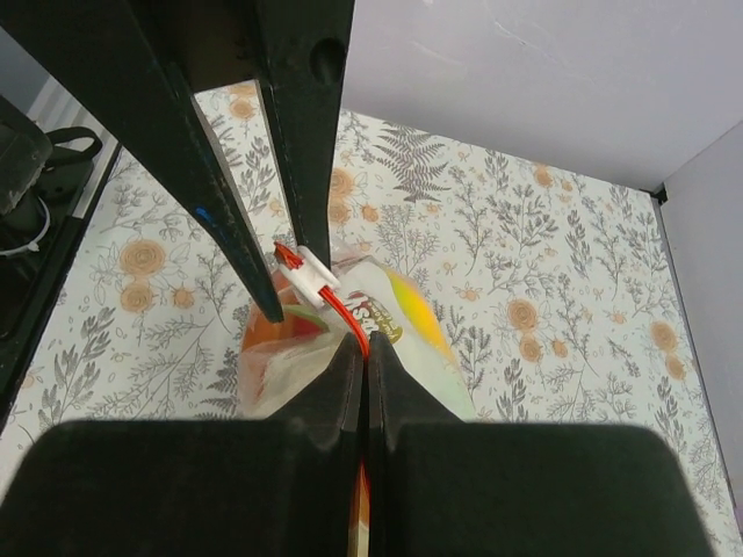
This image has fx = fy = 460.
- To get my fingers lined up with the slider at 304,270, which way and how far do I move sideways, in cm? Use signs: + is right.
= -1.7
